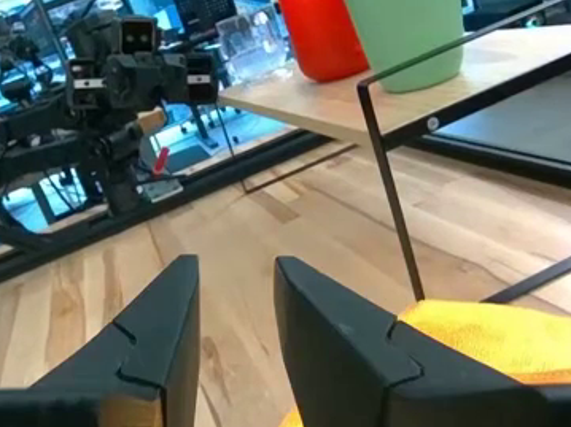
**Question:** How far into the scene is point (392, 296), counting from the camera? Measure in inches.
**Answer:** 16.8 in.

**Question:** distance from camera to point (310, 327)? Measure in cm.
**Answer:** 8.8 cm.

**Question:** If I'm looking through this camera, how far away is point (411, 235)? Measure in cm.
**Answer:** 50.1 cm.

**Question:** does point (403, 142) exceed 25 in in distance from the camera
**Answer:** No.

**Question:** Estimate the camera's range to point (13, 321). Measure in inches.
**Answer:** 22.3 in.

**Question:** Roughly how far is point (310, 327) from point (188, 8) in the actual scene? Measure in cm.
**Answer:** 420.6 cm.

